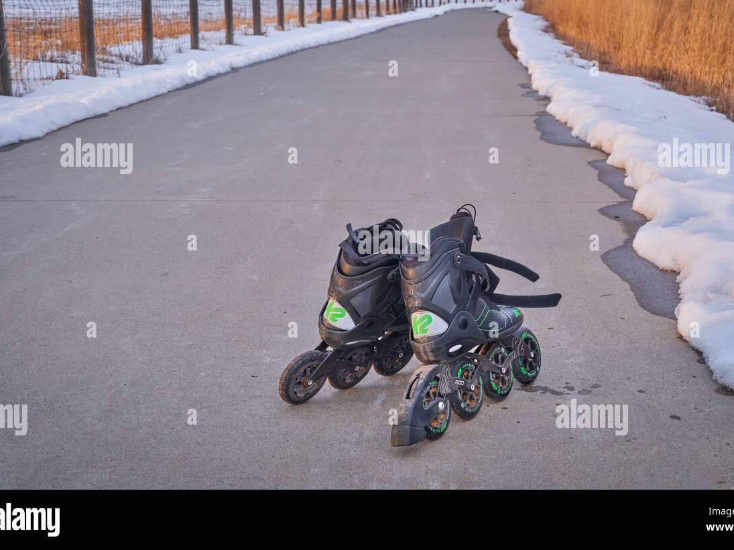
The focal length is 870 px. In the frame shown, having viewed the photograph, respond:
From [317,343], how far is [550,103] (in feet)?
30.5

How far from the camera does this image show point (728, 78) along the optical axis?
477 inches

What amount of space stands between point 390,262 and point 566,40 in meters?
23.5

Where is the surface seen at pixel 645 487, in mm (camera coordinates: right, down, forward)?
(991, 757, 3060)

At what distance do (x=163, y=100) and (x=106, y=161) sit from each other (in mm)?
4623

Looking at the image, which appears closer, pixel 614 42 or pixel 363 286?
pixel 363 286

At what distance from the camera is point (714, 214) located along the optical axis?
6012 mm

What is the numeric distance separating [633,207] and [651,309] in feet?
7.81

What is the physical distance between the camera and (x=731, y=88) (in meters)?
12.0

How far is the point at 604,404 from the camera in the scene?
3.70m

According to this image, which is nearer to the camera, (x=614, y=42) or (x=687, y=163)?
(x=687, y=163)

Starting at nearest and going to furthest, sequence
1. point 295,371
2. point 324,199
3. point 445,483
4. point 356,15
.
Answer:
point 445,483
point 295,371
point 324,199
point 356,15

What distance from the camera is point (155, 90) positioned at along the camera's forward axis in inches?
561

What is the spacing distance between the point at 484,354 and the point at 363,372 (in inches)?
22.7

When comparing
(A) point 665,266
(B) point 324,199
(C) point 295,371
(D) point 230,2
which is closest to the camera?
(C) point 295,371

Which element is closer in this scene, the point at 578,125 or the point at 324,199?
the point at 324,199

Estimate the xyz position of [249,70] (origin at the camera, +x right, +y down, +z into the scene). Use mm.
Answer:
(-2391, -4148, 17678)

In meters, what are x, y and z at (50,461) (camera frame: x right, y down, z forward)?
(-1.21, 0.71, 3.35)

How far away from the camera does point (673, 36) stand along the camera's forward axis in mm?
14741

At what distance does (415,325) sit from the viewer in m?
3.48

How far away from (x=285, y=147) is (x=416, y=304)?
655 cm

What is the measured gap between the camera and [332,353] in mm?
3772

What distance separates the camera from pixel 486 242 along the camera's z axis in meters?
6.09
